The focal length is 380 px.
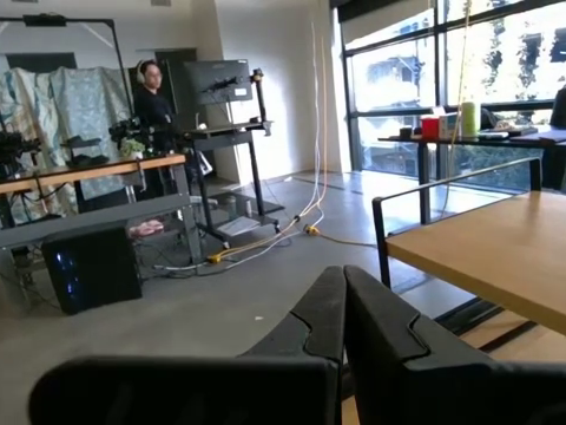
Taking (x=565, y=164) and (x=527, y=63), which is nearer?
(x=565, y=164)

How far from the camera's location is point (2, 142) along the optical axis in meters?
2.542

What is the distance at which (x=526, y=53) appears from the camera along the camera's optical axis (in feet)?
10.083

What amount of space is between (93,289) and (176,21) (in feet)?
9.283

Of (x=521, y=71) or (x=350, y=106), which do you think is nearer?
(x=521, y=71)

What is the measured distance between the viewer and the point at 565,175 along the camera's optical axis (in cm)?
203.6

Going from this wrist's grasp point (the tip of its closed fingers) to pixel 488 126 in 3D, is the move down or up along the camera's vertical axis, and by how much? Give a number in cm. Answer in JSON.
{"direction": "up", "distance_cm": 62.1}

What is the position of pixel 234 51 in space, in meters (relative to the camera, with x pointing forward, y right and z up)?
(4.227, -0.530, 1.759)

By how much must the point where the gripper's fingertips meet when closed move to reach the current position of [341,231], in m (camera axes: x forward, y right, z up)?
(3.011, 0.465, -0.141)

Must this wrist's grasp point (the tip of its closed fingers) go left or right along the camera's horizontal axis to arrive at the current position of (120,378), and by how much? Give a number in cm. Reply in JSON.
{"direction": "left", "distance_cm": 3.2}

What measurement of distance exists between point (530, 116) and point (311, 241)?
85.40 inches

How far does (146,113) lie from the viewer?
119.73 inches

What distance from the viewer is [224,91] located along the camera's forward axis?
9.514 feet

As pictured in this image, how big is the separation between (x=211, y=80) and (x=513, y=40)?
8.424 feet

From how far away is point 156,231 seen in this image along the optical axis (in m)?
3.019

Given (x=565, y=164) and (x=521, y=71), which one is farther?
(x=521, y=71)

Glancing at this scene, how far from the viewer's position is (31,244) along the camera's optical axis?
2.479m

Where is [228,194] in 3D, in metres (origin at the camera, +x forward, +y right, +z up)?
(3.588, -0.503, 0.168)

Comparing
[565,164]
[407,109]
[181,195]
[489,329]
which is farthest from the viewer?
[407,109]

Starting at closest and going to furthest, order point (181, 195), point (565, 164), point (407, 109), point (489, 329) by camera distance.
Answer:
point (489, 329) < point (565, 164) < point (181, 195) < point (407, 109)

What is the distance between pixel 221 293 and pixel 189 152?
44.27 inches

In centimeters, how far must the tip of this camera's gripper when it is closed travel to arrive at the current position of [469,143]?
243.8

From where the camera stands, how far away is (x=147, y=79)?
3005mm

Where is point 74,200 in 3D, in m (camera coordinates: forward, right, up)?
(2.747, -1.445, 0.085)

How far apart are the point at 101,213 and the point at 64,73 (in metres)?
1.315

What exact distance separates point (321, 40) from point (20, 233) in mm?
3752

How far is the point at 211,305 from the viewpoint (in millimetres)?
2282
